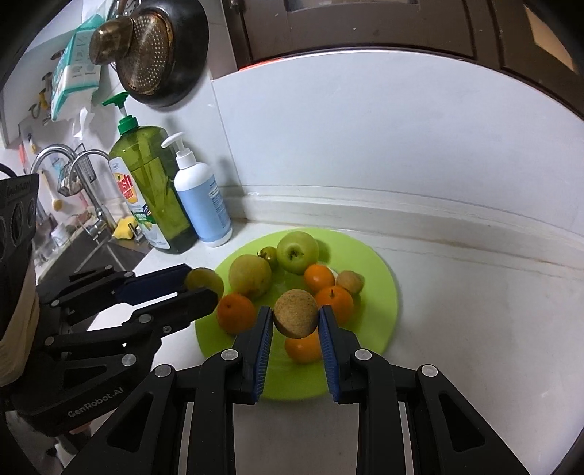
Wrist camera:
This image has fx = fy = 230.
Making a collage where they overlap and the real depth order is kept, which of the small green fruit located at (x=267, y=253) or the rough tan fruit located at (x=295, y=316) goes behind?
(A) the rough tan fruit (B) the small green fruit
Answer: (B) the small green fruit
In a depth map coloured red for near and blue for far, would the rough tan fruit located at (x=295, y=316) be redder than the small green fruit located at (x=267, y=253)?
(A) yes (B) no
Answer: (A) yes
